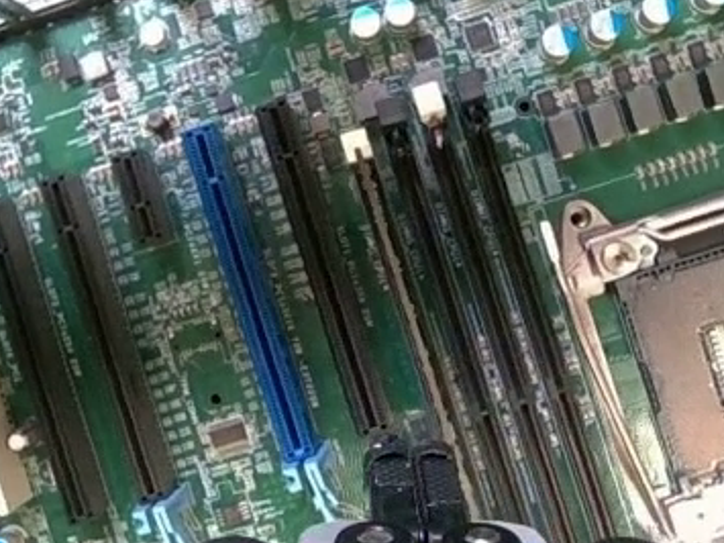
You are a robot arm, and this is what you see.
How far is pixel (627, 205) from where the picture was taken (millimeters)?
210 mm.

how far away is pixel (284, 382) from the green motherboard at pixel (207, 339)
Use millimeters.
27 mm.

Report the point-to-point distance between pixel (627, 205) and pixel (688, 133). Use millimeters.
24 mm.

If I'm looking through this camera, how far away is the green motherboard at pixel (207, 339) (millimeters)?
218 mm.

Pixel (160, 299) — depth (millimeters)?
218 mm.

How far is pixel (657, 270) from pixel (211, 164) (millimeters)?
119 mm.

